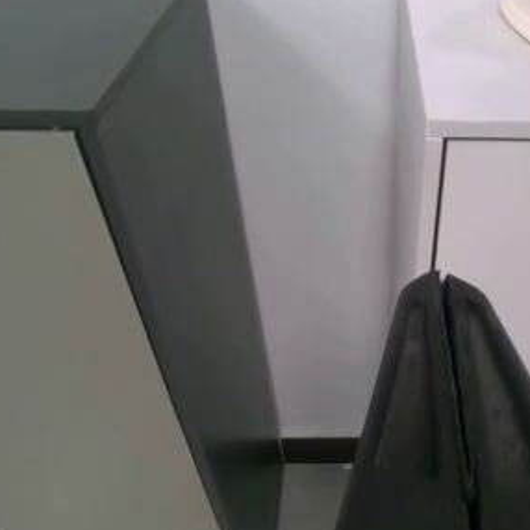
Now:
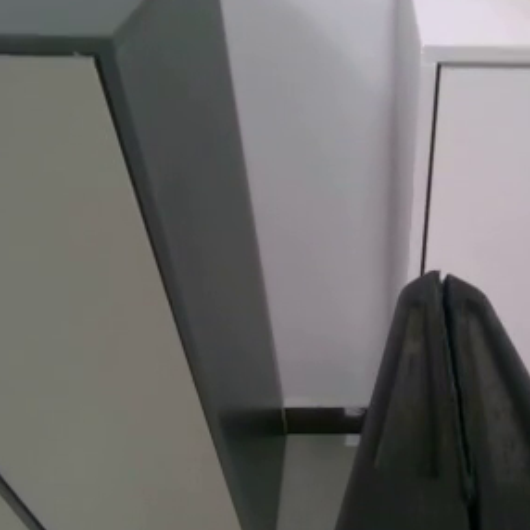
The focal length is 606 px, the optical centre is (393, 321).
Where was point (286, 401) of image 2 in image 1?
[283, 431]
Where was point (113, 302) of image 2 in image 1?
[101, 368]
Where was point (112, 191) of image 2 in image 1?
[96, 262]
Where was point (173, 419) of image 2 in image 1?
[165, 476]
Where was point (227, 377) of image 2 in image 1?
[221, 428]
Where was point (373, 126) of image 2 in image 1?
[373, 164]
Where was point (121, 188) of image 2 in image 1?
[106, 259]
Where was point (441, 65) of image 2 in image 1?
[448, 140]
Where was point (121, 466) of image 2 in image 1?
[112, 519]
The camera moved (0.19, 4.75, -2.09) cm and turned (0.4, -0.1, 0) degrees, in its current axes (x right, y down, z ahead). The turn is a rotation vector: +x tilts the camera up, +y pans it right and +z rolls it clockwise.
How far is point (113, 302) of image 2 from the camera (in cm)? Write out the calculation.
Same point in image 1: (101, 368)
Lens distortion: small
Without the rotation = (101, 368) rotated by (-0.4, 0.1, 0) degrees = (102, 372)
Shift in y = 372 - 302 = 70 px
Pixels from centre = 372 - 321 = 51 px
Depth = (focal length × move down - pixels from centre × move ahead) / shift = (606 × 4.75 - 51 × (-2.09)) / 70 = (2878.5 - (-106.59)) / 70 = 2985.09 / 70 = 42.6 cm
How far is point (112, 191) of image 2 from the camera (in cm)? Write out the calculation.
Same point in image 1: (96, 262)
Lens distortion: small
Without the rotation = (96, 262) rotated by (-0.4, 0.1, 0) degrees = (98, 266)
Shift in y = 266 - 191 = 75 px
Pixels from centre = 266 - 321 = -55 px
Depth = (focal length × move down - pixels from centre × move ahead) / shift = (606 × 4.75 - (-55) × (-2.09)) / 75 = (2878.5 - 114.95) / 75 = 2763.55 / 75 = 36.8 cm
